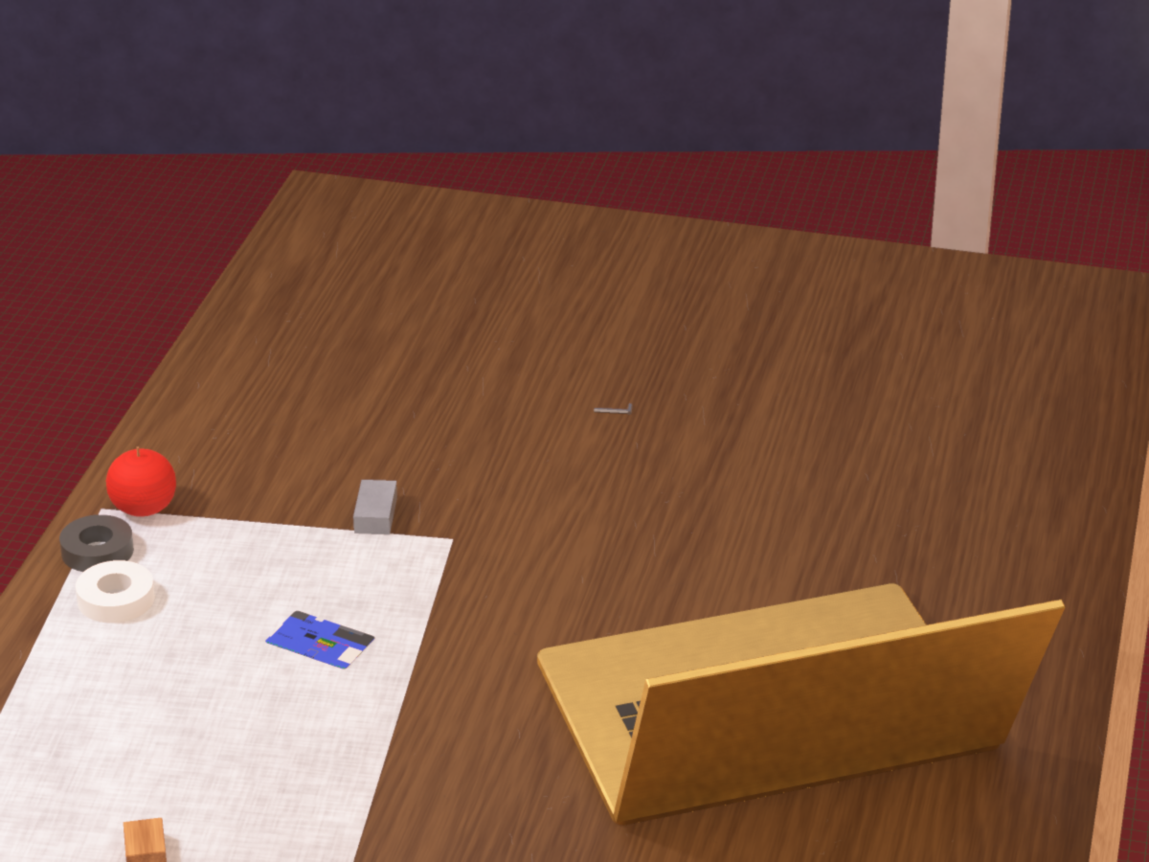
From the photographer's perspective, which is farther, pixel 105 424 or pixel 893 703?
pixel 105 424

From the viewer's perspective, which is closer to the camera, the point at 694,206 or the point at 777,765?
the point at 777,765

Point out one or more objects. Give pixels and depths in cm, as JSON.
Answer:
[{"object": "card", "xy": [320, 640], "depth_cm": 260.7}, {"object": "block", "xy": [145, 840], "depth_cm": 235.4}]

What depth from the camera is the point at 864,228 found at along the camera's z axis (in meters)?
4.793

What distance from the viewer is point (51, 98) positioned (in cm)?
494.7

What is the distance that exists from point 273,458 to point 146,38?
2.189 meters

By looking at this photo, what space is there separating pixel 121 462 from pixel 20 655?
241 millimetres

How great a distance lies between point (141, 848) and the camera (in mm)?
2346

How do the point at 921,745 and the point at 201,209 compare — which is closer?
the point at 921,745

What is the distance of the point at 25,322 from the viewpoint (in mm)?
4539

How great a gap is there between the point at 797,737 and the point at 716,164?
2.718 metres

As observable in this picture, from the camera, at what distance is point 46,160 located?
16.367ft

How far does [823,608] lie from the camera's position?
2.630m

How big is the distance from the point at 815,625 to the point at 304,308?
2.521 feet

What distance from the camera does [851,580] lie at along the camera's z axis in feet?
8.811

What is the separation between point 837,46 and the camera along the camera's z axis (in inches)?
193.34

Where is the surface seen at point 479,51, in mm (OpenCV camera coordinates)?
(-163, -648, 4908)

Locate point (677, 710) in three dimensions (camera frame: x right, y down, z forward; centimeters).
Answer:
(8.1, 22.0, 226.1)
